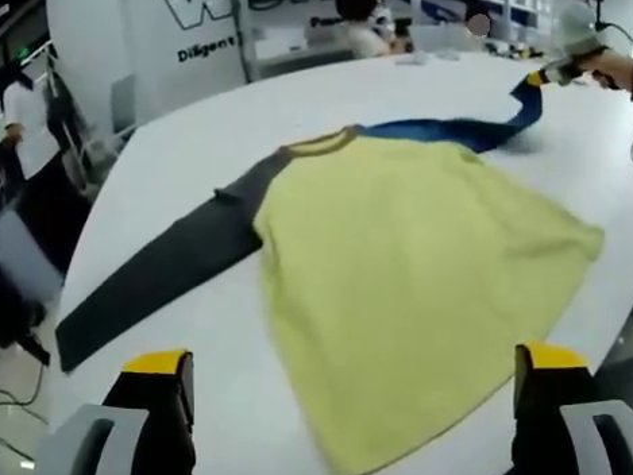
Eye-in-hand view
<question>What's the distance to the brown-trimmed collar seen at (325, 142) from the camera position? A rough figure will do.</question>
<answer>Roughly 45 cm.</answer>
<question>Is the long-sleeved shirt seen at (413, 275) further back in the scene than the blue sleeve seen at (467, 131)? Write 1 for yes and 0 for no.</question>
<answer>0</answer>
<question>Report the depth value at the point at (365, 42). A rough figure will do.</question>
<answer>It's about 127 cm away.</answer>
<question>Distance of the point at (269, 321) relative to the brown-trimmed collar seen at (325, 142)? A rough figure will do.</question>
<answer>About 31 cm apart.</answer>
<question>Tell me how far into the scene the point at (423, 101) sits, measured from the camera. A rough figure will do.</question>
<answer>Roughly 56 cm.</answer>
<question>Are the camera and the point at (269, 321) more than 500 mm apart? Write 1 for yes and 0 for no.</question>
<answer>0</answer>
